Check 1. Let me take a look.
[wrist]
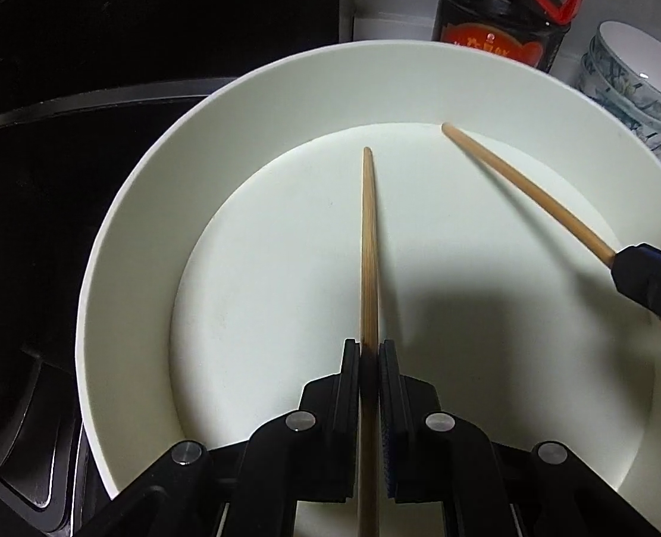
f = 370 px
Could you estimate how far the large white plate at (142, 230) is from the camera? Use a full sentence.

The camera sees the large white plate at (142, 230) at a depth of 14 centimetres.

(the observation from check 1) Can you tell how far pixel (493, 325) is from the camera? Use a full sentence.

The scene depth at pixel (493, 325) is 16 centimetres.

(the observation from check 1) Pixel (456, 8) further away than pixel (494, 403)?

yes

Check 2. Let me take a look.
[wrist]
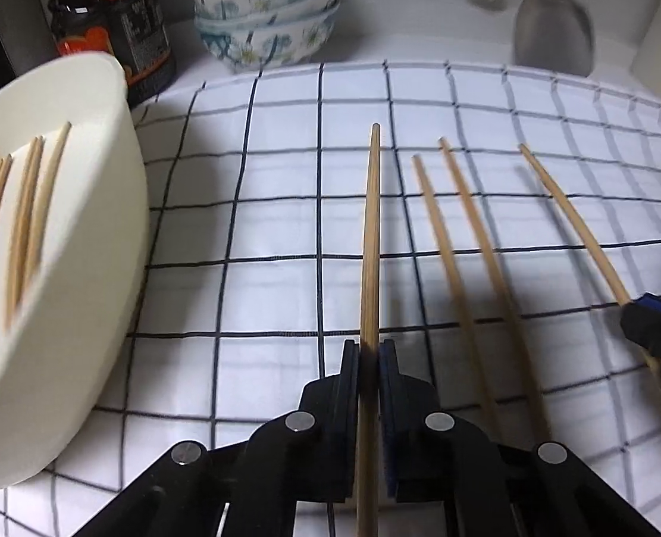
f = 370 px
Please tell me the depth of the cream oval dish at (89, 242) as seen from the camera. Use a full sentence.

The cream oval dish at (89, 242) appears at a camera distance of 11 centimetres.

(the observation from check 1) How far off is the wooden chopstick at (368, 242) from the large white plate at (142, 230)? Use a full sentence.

The estimated distance from the wooden chopstick at (368, 242) to the large white plate at (142, 230) is 10 centimetres.

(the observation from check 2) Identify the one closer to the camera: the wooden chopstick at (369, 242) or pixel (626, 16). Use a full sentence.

Between pixel (626, 16) and the wooden chopstick at (369, 242), the nearer to the camera turns out to be the wooden chopstick at (369, 242).

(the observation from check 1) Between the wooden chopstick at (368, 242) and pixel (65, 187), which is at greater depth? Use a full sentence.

As for the wooden chopstick at (368, 242) and pixel (65, 187), the farther away is pixel (65, 187).

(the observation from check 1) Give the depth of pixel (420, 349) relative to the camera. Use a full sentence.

The camera sees pixel (420, 349) at a depth of 16 centimetres.

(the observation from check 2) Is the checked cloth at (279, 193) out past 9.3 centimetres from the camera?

yes

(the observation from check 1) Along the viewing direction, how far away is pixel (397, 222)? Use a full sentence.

The camera sees pixel (397, 222) at a depth of 19 centimetres.

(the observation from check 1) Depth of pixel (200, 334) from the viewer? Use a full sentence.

The estimated depth of pixel (200, 334) from the camera is 16 centimetres.

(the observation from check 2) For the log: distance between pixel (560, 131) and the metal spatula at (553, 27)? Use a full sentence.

The distance from pixel (560, 131) to the metal spatula at (553, 27) is 11 centimetres.

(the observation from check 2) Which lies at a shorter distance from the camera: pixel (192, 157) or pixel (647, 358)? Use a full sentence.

Checking pixel (192, 157) against pixel (647, 358), the one with less depth is pixel (647, 358).

